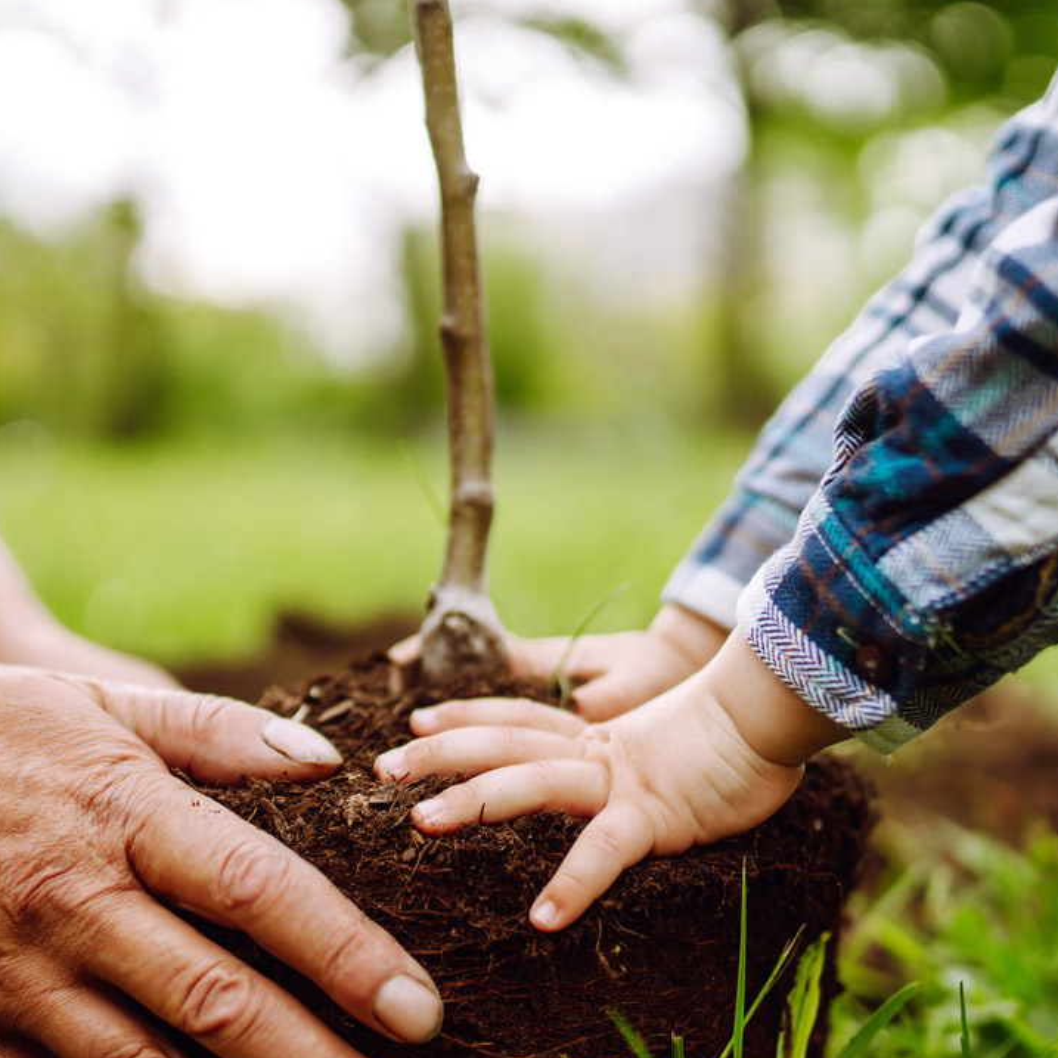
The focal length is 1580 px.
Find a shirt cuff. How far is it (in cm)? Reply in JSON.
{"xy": [855, 639], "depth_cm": 41.5}
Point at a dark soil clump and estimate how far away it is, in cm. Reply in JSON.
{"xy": [521, 1021], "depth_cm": 44.1}
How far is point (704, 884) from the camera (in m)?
0.444
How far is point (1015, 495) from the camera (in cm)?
39.7
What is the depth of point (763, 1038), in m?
0.487
